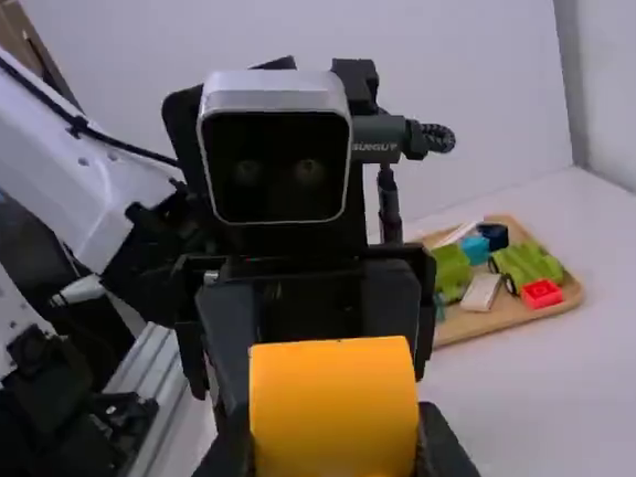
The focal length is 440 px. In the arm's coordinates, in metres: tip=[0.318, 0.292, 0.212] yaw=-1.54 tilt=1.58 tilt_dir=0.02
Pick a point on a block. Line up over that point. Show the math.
Block: at (335, 410)
Where the gripper would land: (339, 428)
Error right in the picture: about 0.005 m
Error up in the picture: about -0.010 m (measured parallel to the ground, though from here the point appears above the landing spot)
Picture right, in the arm's axes = (cos(yaw), sin(yaw)) = (cos(-1.54), sin(-1.54)) = (0.031, -1.000)
Picture up, in the arm's axes = (-sin(yaw), cos(yaw)) = (1.000, 0.031)
Move = error right * picture right + error up * picture up = 0.005 * (0.031, -1.000) + (-0.010) * (1.000, 0.031) = (-0.010, -0.005) m
Target = tip + move = (0.318, 0.292) + (-0.010, -0.005) = (0.308, 0.287) m
Distance to move = sqrt((-0.010)^2 + (-0.005)^2) = 0.011 m
Lined up to begin with (within 0.02 m)? 0.011 < 0.02, so yes
